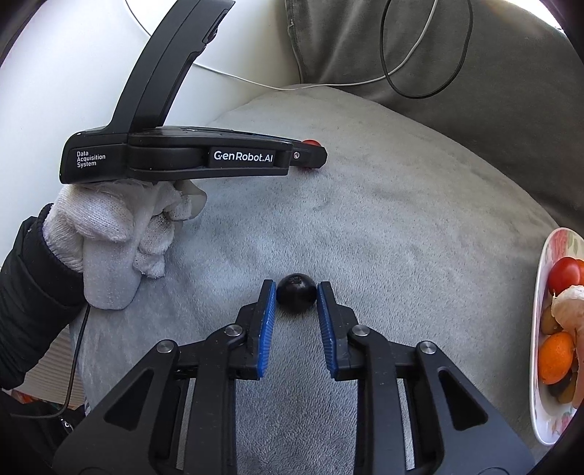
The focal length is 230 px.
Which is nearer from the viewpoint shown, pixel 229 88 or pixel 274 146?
pixel 274 146

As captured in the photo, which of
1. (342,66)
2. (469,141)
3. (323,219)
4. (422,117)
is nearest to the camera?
(323,219)

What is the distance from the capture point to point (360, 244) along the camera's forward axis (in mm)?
145

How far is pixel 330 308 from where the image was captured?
9.6 cm

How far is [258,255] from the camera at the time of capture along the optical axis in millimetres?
151

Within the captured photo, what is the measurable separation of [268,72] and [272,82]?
0.063 ft

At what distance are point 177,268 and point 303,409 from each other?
0.128 m

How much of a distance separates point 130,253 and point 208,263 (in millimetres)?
57

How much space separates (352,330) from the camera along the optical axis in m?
0.077

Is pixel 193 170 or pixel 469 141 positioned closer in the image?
pixel 193 170

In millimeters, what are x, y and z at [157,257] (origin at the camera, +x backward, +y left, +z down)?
(-137, 96, 19)

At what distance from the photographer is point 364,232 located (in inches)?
5.89

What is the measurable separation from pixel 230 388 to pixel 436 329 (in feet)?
0.377

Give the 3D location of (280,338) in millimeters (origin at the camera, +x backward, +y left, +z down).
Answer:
(-118, 7, 61)

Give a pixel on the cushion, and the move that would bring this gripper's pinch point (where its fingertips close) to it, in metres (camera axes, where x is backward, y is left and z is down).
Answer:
(401, 219), offset (-0.021, -0.078, -0.045)

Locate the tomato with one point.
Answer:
[310, 143]

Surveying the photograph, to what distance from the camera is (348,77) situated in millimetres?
265

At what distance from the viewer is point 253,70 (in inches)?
10.93

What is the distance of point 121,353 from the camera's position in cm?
11.5

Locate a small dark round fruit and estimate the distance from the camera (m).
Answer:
(295, 292), 0.120 m
